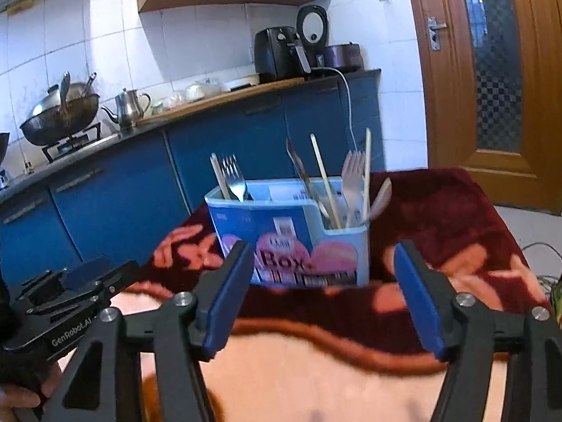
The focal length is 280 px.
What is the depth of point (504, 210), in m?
1.30
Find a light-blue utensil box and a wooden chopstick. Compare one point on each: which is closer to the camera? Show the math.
Light-blue utensil box: at (295, 252), depth: about 29.1 cm
Wooden chopstick: at (333, 198), depth: about 33.2 cm
Compare the depths: 29.1 < 33.2
Closer to the camera: light-blue utensil box
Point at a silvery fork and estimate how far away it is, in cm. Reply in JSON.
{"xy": [232, 173], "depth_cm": 35.7}
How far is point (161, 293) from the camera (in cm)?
31.5
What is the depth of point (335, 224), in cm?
33.3
